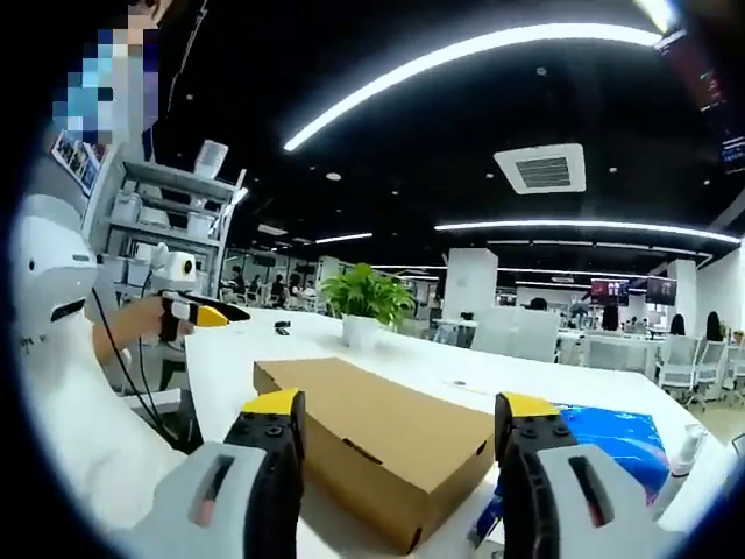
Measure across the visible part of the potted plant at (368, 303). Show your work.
True size ≈ 26.4 cm
Endpoints: (342, 317), (403, 287)
Size in the image = √((403 - 342)² + (317 - 287)²) = 68 px
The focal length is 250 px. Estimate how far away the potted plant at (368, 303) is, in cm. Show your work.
Distance from the camera = focal length × true size / size in the image = 250 × 26.4 / 68 = 97.1 cm
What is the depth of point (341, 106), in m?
1.785
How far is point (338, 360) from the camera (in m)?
0.396
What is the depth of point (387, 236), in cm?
546.2
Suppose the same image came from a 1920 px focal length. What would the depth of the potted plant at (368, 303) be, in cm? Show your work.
Distance from the camera = focal length × true size / size in the image = 1920 × 26.4 / 68 = 745.4 cm
